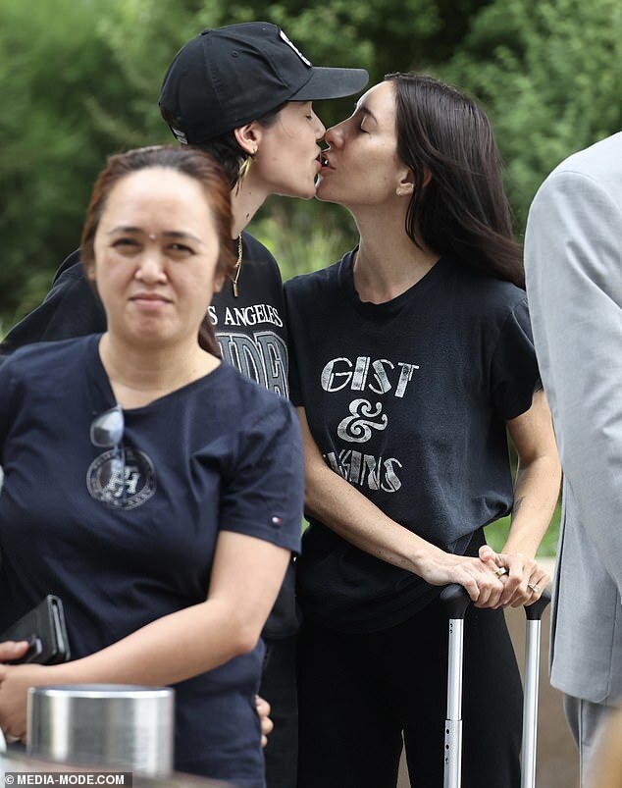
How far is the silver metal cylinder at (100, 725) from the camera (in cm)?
312.5
